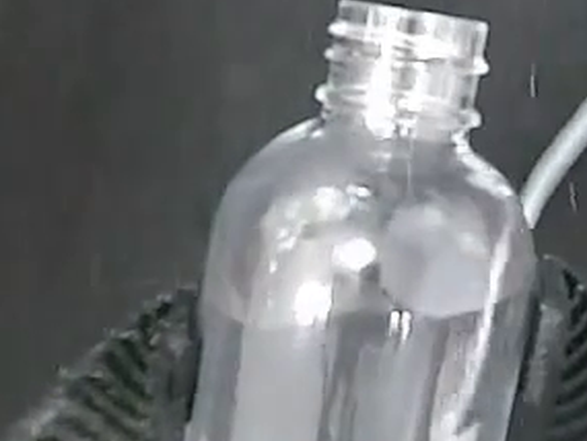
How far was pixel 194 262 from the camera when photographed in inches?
8.19

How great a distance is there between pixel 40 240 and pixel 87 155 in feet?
0.074

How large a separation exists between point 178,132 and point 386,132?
91 mm

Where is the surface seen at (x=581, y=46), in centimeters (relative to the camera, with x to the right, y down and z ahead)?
(5.8, -3.5, 18.3)

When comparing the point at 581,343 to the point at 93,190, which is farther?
the point at 93,190

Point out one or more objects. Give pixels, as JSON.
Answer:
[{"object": "clear bottle", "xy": [363, 322]}]

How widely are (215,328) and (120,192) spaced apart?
93 millimetres

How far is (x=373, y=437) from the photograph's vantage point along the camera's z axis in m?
0.113

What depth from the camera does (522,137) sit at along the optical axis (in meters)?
0.190

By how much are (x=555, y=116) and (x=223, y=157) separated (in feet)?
0.229

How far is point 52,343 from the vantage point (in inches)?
8.58

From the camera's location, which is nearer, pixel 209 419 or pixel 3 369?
pixel 209 419

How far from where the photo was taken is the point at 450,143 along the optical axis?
0.117m

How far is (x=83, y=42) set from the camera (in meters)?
0.195

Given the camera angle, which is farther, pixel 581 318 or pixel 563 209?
pixel 563 209

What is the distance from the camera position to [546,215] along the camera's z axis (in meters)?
0.195

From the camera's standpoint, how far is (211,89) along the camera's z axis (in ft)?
0.641

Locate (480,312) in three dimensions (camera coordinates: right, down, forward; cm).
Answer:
(2.3, 1.1, 11.2)
